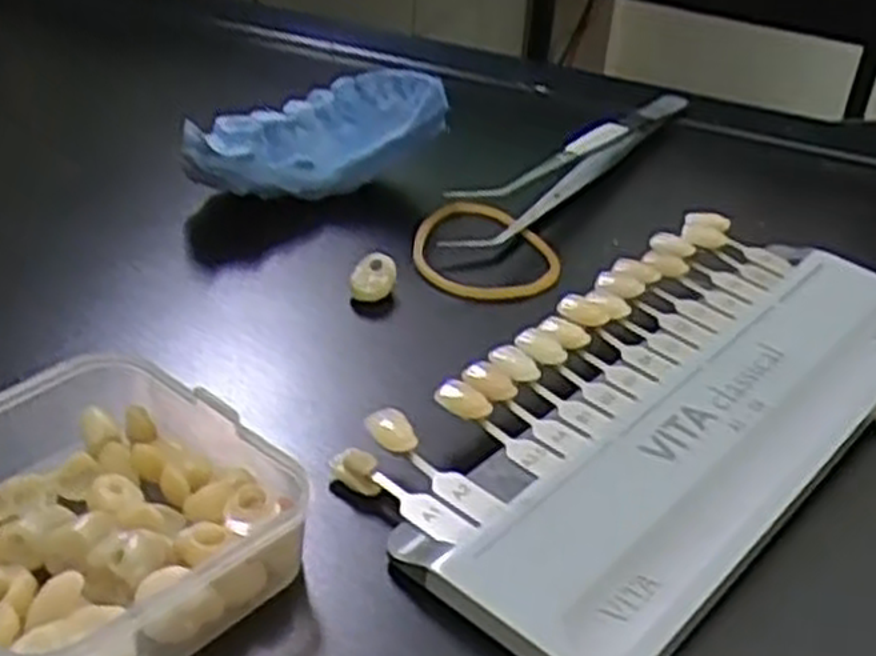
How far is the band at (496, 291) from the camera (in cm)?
26.8
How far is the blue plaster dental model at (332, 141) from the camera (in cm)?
27.1
